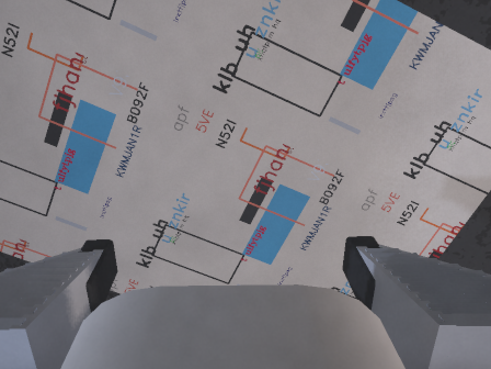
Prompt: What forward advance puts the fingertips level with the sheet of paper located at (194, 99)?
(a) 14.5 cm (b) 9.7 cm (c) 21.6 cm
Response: b

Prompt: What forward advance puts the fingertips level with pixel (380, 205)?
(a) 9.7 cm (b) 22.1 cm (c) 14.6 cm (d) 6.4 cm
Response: a

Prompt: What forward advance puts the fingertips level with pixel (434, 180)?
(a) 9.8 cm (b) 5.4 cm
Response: a

